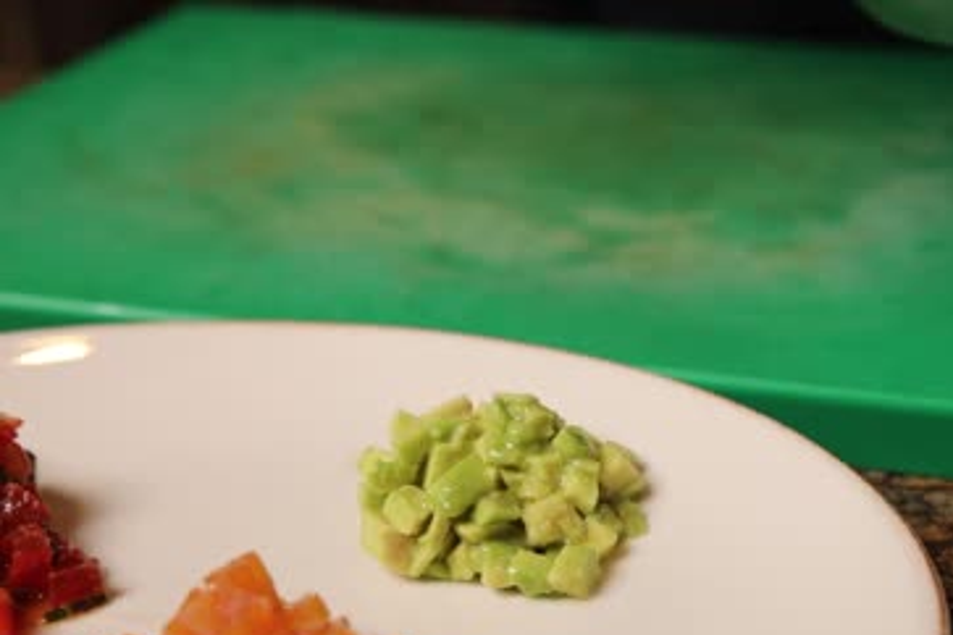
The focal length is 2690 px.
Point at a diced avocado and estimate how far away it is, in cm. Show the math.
Pixel: (500, 497)
Opposite edges: (360, 486), (641, 510)
Apparent size = sqrt((641 - 360)^2 + (510 - 486)^2) = 282 px
Actual size: about 7.3 cm
Depth = focal length * actual size / apparent size = 2690 * 7.3 / 282 = 69.6 cm
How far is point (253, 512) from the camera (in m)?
0.73
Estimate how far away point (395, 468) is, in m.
0.71
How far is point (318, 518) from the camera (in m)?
0.73
